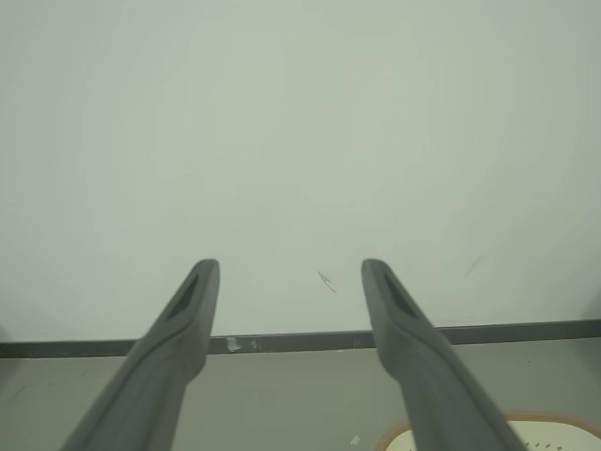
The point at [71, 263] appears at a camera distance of 659 millimeters.
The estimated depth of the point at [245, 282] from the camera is 672 millimeters.
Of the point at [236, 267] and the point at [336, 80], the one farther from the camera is the point at [236, 267].
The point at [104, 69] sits 479 millimeters from the camera.
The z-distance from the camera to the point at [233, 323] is 729 millimeters.
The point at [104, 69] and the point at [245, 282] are 410 millimeters apart.
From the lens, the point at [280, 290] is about 680 millimeters away.
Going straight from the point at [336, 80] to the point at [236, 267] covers 363 millimeters.
